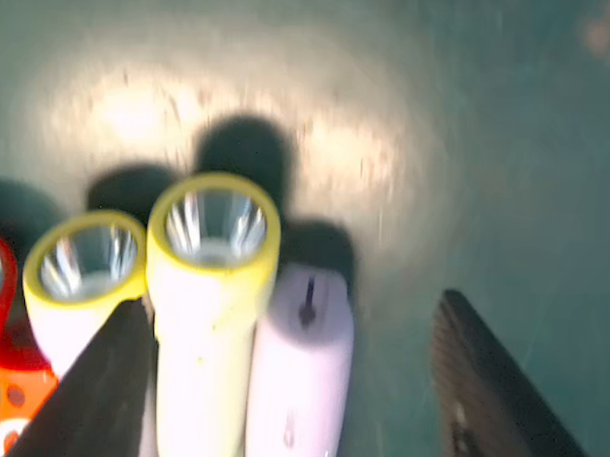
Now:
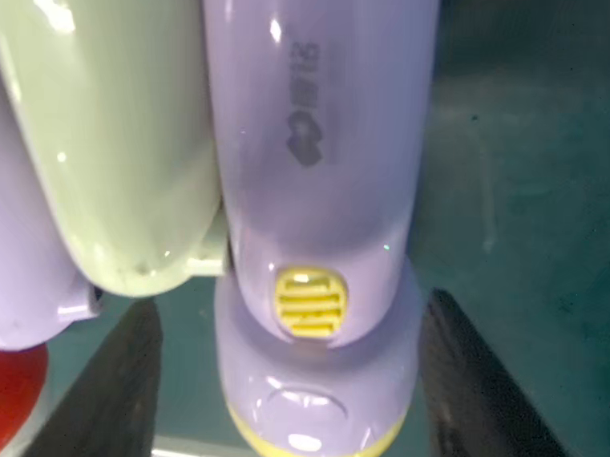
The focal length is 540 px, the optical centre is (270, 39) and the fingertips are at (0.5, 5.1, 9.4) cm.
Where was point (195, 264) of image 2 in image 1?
out of view
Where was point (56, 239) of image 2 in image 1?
[150, 451]
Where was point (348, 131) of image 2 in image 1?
[305, 440]
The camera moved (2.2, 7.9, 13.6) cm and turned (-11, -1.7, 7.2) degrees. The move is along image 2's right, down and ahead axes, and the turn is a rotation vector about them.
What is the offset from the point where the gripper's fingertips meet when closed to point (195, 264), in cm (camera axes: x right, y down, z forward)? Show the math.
In image 1: out of view, so can't triangulate
Depth by eye ≈ 10.0 cm
Right of the camera ≈ -1.4 cm
Down from the camera ≈ 3.9 cm
Offset = (right, down, depth) - fingertips = (-1.4, 3.9, 10.0) - (0.5, 5.1, 9.4) = (-1.9, -1.2, 0.6) cm
Is that point where the fingertips would close? maybe
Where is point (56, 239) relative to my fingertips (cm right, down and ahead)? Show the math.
In image 1: (150, 451)
Lens distortion: small
With the camera's turn undone = (150, 451) rotated by (11, 1.7, -7.2) degrees = (220, 314)
Parallax in x = 220 - 56 = 164 px
Pixels from centre = 220 - 270 = -50 px
Depth = (focal length · move right - pixels from centre · move ahead) / parallax = (540 · 2.2 - (-50) · 13.6) / 164 = (1188 - (-680)) / 164 = 1868 / 164 = 11.4 cm
Right of the camera ≈ -4.5 cm
Down from the camera ≈ 3.9 cm
Offset = (right, down, depth) - fingertips = (-4.5, 3.9, 11.4) - (0.5, 5.1, 9.4) = (-5.0, -1.2, 2.0) cm
Is that point where the fingertips would close? no
